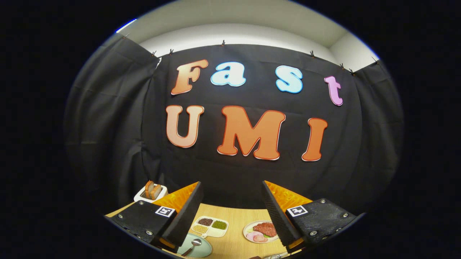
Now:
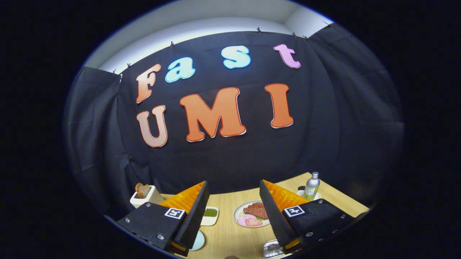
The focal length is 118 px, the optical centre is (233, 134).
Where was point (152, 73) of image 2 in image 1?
[197, 68]
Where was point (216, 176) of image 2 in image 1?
[233, 192]
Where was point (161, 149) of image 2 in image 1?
[183, 150]
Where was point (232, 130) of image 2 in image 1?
[266, 154]
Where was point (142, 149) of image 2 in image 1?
[160, 142]
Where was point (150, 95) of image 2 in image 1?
[189, 91]
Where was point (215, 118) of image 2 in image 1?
[254, 138]
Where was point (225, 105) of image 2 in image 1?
[268, 128]
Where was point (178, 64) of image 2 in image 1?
[228, 67]
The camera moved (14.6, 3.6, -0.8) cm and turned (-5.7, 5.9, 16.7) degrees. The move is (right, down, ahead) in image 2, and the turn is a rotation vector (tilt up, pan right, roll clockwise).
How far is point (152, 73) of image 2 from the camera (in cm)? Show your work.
Same point in image 1: (197, 68)
Lens distortion: too large to triangulate
Depth by eye ≈ 64.1 cm
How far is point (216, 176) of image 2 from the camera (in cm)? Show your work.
Same point in image 1: (233, 192)
Lens distortion: too large to triangulate
Depth by eye ≈ 77.2 cm
